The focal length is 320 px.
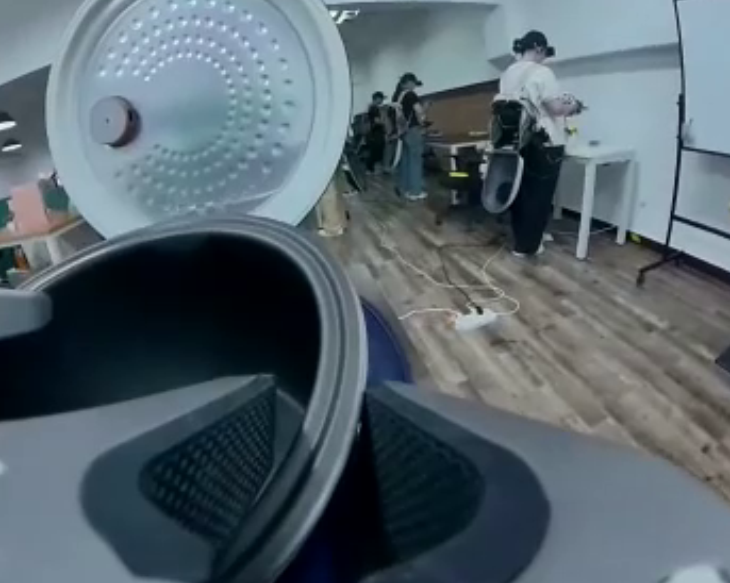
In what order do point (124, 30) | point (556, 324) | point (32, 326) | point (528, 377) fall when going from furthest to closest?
1. point (556, 324)
2. point (528, 377)
3. point (124, 30)
4. point (32, 326)

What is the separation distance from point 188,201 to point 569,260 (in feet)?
8.213

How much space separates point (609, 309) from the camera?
1651 millimetres

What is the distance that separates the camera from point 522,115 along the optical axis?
5.796 feet

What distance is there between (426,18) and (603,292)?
4.016 metres

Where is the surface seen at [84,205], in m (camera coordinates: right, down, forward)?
(-0.243, -0.065, 0.210)

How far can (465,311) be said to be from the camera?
1.826 meters

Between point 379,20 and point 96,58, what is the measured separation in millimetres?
5708

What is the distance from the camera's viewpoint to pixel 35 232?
4.942ft

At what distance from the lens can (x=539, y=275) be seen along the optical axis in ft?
6.725

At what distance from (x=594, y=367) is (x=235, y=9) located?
1.731 meters

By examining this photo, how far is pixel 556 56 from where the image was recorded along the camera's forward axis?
208.1 centimetres

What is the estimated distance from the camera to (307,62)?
19.8 centimetres

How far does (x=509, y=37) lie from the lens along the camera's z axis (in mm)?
2285

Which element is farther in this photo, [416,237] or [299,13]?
[416,237]

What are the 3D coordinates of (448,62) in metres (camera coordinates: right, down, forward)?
(1.149, -2.838, 3.424)

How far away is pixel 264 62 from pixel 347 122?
0.082 metres

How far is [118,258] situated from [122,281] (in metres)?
0.013

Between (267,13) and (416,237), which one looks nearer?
(267,13)

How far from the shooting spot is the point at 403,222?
3208 millimetres

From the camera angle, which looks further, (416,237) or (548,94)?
(416,237)

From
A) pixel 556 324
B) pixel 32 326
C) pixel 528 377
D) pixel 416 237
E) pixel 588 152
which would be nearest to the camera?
pixel 32 326

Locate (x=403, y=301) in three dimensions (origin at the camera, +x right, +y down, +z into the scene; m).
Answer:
(0.231, 0.060, 1.971)
